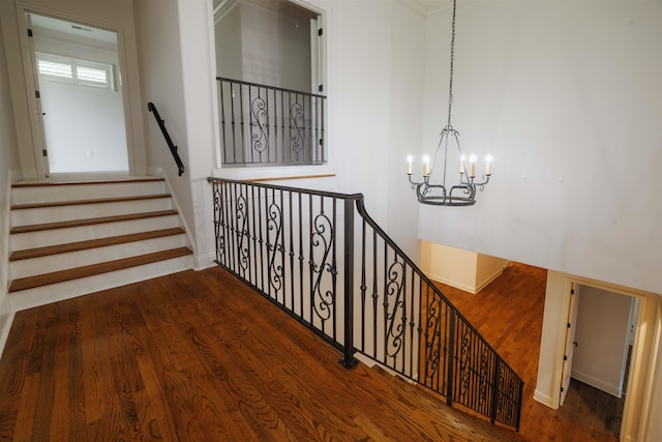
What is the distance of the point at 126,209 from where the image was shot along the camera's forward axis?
3531 mm

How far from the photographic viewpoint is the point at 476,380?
12.3 feet

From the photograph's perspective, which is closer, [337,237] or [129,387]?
[129,387]

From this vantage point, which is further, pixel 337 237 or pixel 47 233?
pixel 337 237

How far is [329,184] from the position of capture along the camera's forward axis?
437cm

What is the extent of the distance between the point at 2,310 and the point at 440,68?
18.8 feet

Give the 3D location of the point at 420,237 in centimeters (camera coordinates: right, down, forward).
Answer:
(158, 29, 567)

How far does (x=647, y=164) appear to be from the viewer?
3.33 meters

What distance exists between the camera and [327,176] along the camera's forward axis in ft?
14.1

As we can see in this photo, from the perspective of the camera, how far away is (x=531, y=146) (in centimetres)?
424

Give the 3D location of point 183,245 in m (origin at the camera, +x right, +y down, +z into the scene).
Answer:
(-1.62, 0.27, 3.51)

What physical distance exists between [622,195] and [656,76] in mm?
1214

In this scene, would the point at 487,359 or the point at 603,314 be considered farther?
the point at 603,314

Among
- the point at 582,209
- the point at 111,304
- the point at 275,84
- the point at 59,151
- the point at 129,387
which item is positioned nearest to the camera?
the point at 129,387

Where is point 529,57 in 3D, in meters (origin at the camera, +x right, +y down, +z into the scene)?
(2.55, -2.11, 4.13)

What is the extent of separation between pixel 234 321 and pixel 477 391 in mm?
3501

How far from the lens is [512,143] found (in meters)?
4.41

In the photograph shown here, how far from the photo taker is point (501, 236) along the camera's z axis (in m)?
4.65

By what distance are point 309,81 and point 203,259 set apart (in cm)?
360

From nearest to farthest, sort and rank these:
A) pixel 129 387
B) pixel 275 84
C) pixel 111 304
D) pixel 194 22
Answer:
pixel 129 387
pixel 111 304
pixel 194 22
pixel 275 84

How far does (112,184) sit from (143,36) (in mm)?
2138

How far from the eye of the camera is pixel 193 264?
336cm

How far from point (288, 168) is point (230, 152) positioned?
5.57ft
